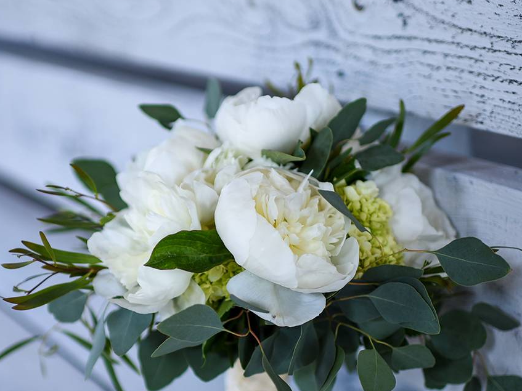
Measured end to end, the peony petal @ (x=276, y=300) is approximately 65 mm.
The span of the dark green leaf @ (x=189, y=252) from edge to edge is 27 mm.
The picture puts the peony petal @ (x=276, y=300) at a depth of 659 mm.
The breadth of the white peony bloom @ (x=286, y=230) is about 102 mm.
